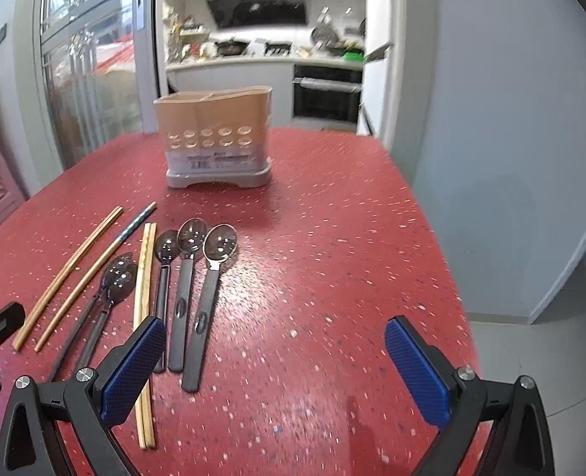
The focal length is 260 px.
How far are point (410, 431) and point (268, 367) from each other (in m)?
0.109

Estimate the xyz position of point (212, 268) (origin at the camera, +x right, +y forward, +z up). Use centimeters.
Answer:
(-7.1, 22.2, -2.7)

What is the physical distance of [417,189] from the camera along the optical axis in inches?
22.34

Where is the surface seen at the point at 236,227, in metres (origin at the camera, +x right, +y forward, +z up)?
(-0.063, 0.286, 0.012)

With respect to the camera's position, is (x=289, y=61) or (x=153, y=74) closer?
(x=153, y=74)

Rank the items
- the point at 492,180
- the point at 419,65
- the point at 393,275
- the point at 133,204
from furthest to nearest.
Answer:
the point at 492,180 > the point at 419,65 > the point at 133,204 > the point at 393,275

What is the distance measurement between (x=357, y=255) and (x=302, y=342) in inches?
4.41

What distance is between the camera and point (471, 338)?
17.2 cm

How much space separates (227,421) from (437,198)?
2.064ft

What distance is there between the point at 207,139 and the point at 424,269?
0.304 metres

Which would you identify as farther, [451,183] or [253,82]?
[253,82]

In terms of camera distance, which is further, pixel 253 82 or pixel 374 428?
pixel 253 82

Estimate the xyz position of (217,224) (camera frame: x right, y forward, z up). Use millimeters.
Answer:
(-85, 287, 15)

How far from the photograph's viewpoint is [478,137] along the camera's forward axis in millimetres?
445

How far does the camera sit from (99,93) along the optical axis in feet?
2.076

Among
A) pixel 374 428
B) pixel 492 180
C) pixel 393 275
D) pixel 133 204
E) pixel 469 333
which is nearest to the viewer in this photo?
pixel 374 428

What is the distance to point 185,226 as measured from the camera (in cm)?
26.3

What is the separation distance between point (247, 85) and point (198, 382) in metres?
2.166

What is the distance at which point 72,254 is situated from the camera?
0.231 metres

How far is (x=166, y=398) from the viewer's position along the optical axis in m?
0.133

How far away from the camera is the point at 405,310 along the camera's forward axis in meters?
0.203

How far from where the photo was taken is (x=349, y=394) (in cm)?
14.7

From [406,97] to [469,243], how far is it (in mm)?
434
